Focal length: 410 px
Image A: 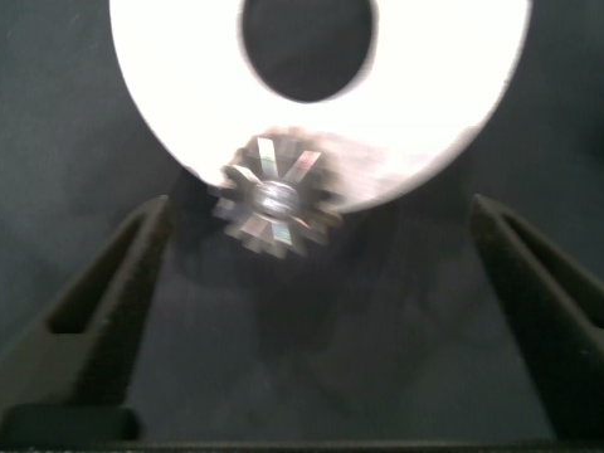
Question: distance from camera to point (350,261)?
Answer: Approx. 18.3 cm.

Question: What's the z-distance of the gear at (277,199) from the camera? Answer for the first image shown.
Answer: Approx. 12.6 cm.

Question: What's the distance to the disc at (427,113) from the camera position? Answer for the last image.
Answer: Approx. 14.8 cm.

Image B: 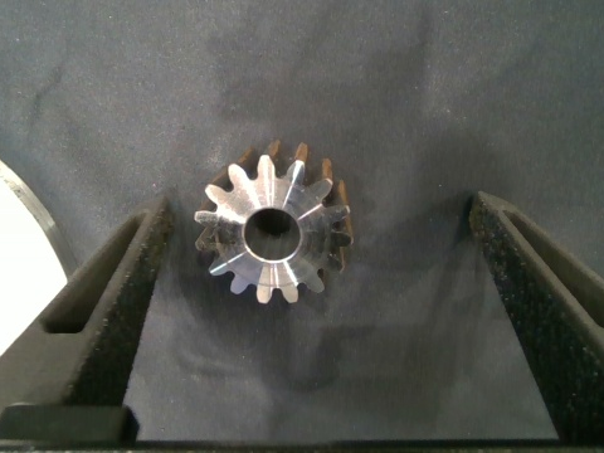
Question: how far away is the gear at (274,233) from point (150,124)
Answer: Approx. 5.1 cm.

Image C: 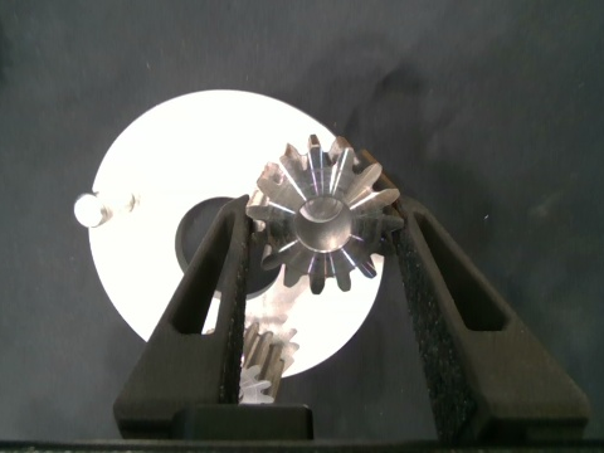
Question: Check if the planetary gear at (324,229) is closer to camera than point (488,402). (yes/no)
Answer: No.

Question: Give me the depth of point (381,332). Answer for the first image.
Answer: Approx. 19.7 cm.

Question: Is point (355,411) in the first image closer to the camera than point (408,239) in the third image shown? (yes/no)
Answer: No.

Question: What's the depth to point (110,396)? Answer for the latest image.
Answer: Approx. 22.7 cm.

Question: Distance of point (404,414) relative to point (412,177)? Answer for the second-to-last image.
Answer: Approx. 9.4 cm.

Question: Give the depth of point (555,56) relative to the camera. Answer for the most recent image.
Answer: Approx. 15.1 cm.

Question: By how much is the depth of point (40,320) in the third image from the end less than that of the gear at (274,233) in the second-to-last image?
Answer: 4.5 cm.

